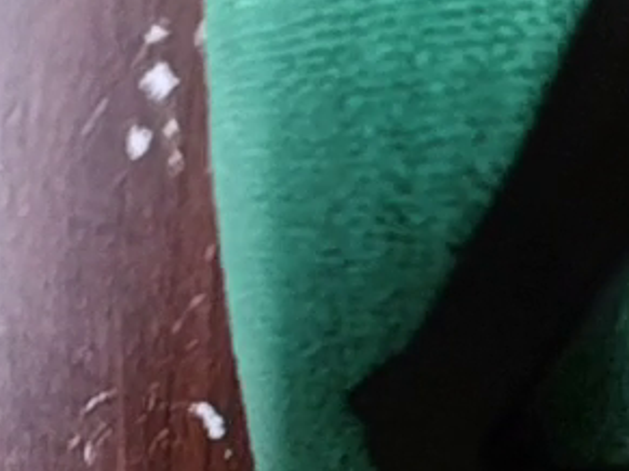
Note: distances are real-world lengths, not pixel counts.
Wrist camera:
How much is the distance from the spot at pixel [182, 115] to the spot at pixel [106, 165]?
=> Around 1.2 cm.
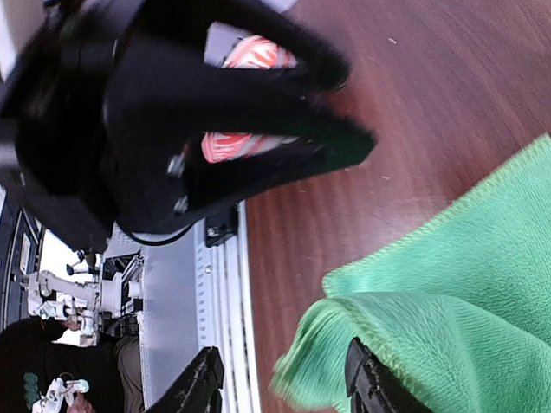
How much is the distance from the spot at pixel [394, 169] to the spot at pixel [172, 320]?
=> Around 41.3 cm.
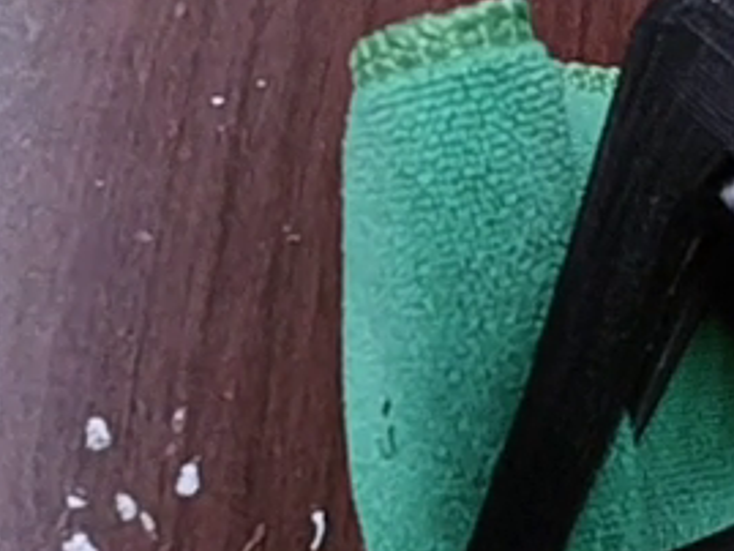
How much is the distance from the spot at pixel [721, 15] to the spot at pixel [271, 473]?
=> Around 7.9 cm.
